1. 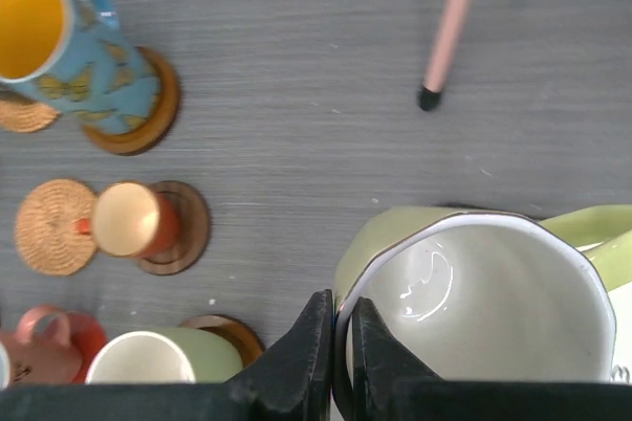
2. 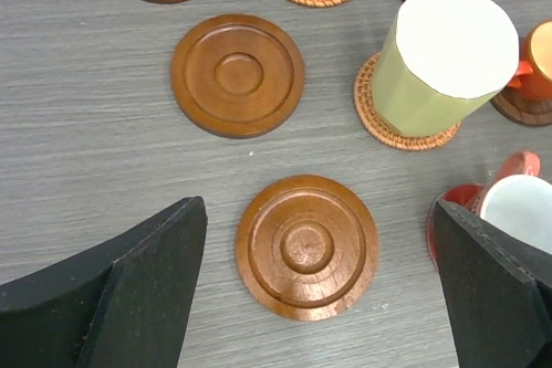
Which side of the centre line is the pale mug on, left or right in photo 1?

Left

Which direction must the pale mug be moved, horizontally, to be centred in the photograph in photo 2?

Left

